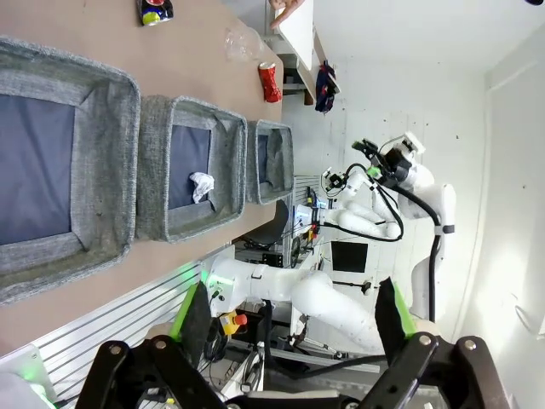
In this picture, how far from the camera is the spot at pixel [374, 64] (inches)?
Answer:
132.7 inches
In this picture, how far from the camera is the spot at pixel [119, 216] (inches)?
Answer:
13.7 inches
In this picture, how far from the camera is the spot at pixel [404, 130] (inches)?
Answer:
132.7 inches
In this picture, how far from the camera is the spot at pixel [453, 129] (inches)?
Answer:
123.9 inches
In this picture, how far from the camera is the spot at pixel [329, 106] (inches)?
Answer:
114.3 inches
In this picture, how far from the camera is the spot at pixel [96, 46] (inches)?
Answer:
13.0 inches
